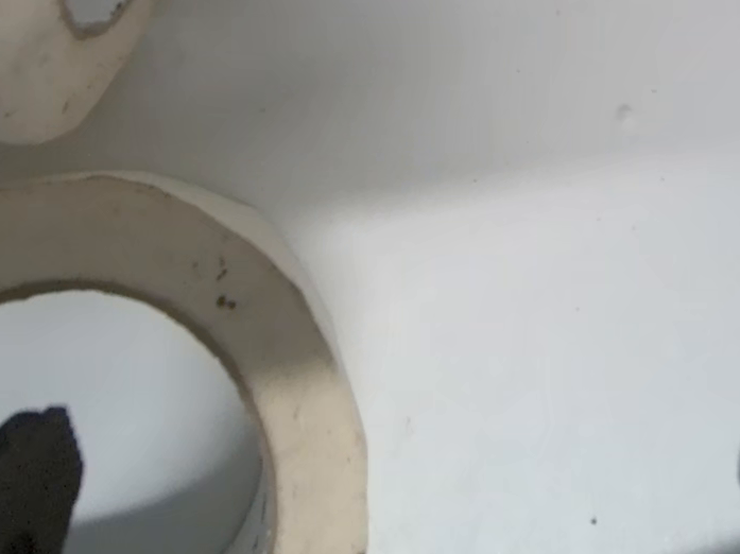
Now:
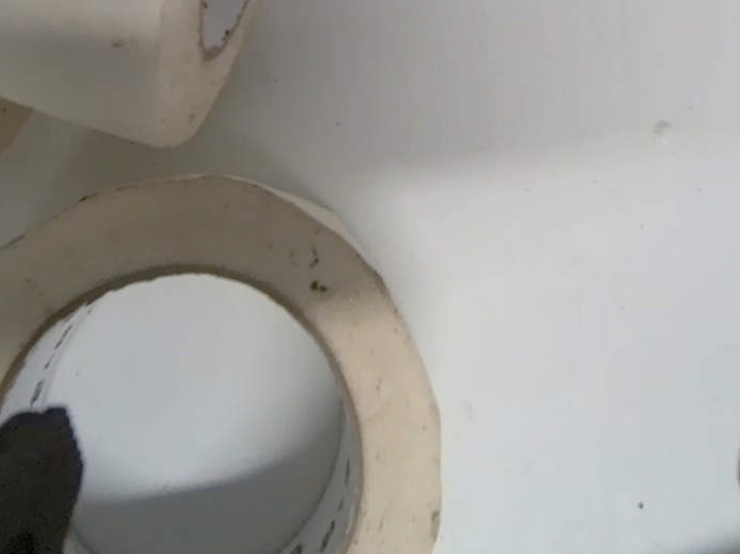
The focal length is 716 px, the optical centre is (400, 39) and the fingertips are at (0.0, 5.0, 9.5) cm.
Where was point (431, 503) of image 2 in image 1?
[356, 544]
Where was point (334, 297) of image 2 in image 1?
[245, 314]
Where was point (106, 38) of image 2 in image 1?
out of view
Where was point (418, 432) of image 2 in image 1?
[341, 465]
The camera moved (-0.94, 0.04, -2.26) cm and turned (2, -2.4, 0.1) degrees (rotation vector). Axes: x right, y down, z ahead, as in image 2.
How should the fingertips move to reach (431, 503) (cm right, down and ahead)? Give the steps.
Same point in image 1: (356, 544)
Lens distortion: small
Corrected for the turn = (356, 544) rotated by (-2, 2.4, -0.1) degrees = (386, 582)
Parallax in y = 582 − 503 = 79 px
Pixels from centre = 582 − 39 = 543 px
Depth = (focal length × move down − pixels from centre × move ahead) ÷ parallax = (716 × 0.04 − 543 × (-2.26)) ÷ 79 = (28.64 − (-1227.18)) ÷ 79 = 1255.82 ÷ 79 = 15.9 cm
Right of the camera ≈ 0.7 cm
Down from the camera ≈ 9.7 cm
Offset = (right, down, depth) − fingertips = (0.7, 9.7, 15.9) − (0.0, 5.0, 9.5) = (0.7, 4.7, 6.4) cm
Would the fingertips close on that exact spot? no
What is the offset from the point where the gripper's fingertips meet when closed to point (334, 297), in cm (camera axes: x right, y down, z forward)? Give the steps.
Same point in image 1: (245, 314)
Lens distortion: small
Corrected for the turn = (245, 314) rotated by (-2, 2.4, -0.1) degrees = (275, 341)
Parallax in x = 275 − 334 = -59 px
Pixels from centre = 275 − 400 = -125 px
Depth = (focal length × move right − pixels from centre × move ahead) ÷ parallax = (716 × (-0.94) − (-125) × (-2.26)) ÷ (-59) = (-673.04 − 282.5) ÷ (-59) = -955.54 ÷ (-59) = 16.2 cm
Right of the camera ≈ -1.5 cm
Down from the camera ≈ 5.5 cm
Offset = (right, down, depth) − fingertips = (-1.5, 5.5, 16.2) − (0.0, 5.0, 9.5) = (-1.5, 0.5, 6.7) cm
Would the fingertips close on that exact spot? no
